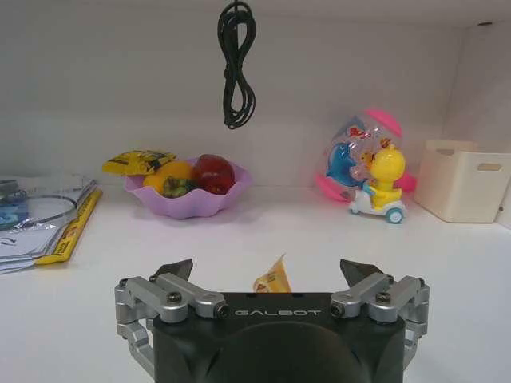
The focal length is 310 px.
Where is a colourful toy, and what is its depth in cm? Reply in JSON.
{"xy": [378, 199], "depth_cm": 51.0}
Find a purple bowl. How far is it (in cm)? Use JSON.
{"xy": [200, 203], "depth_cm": 46.2}
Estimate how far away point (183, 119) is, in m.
0.610
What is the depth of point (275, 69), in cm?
59.0
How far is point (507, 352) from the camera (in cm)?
26.8
